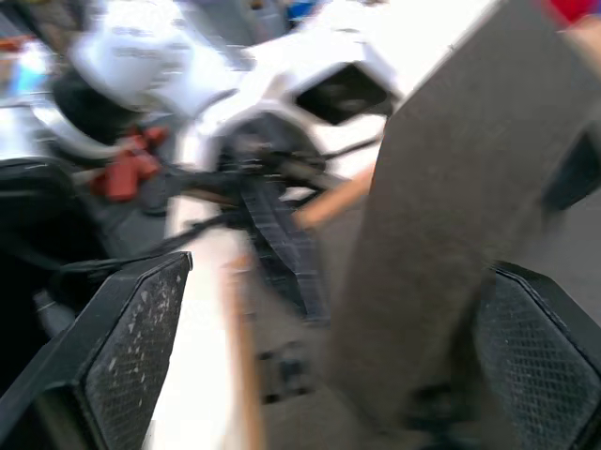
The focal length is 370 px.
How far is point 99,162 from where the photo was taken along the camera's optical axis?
29.5cm

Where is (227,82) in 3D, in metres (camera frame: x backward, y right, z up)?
(-0.207, -0.038, 0.080)

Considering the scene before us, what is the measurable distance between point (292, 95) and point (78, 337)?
0.146 metres

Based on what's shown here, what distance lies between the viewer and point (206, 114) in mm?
204

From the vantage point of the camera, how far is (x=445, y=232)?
8.7cm

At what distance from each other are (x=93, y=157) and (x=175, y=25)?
0.428ft

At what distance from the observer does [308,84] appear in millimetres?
172

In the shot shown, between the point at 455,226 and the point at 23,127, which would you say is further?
the point at 23,127

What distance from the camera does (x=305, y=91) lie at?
0.175 m

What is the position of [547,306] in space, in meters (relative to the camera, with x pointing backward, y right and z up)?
(-0.068, 0.047, -0.015)

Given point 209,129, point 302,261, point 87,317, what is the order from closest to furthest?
point 87,317
point 302,261
point 209,129

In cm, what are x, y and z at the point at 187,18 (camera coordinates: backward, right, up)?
(-21.3, -6.3, 12.0)

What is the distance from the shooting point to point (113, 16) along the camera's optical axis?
0.206 metres

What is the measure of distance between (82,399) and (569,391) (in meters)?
0.077

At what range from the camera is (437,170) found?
0.289ft

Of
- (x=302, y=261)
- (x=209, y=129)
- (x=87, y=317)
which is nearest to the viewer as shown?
(x=87, y=317)

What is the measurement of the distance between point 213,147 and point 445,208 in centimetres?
13.8

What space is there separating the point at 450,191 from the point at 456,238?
0.036 ft

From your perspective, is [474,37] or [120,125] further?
[120,125]

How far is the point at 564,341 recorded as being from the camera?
6.2 cm

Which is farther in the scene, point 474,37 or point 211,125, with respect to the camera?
point 211,125

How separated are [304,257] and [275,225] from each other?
0.021 meters

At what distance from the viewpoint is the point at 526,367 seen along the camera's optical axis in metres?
0.071
